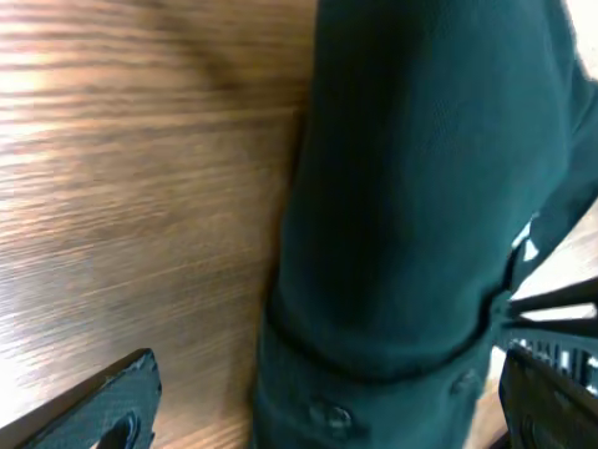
The z-distance from the camera to point x=408, y=144 is 94 mm.
The segment joining point x=351, y=262 and point x=142, y=46 has a length of 77 mm.
The camera's distance to point x=351, y=262 comes out to 110 mm.
The camera is separated from point x=586, y=326 by 202 mm.
In the depth comparison of point x=239, y=59 and point x=446, y=139, the closer one is point x=446, y=139.
The distance between the lens and point x=34, y=185 is 105 mm.
The picture puts point x=142, y=46 at a depth of 106 mm.
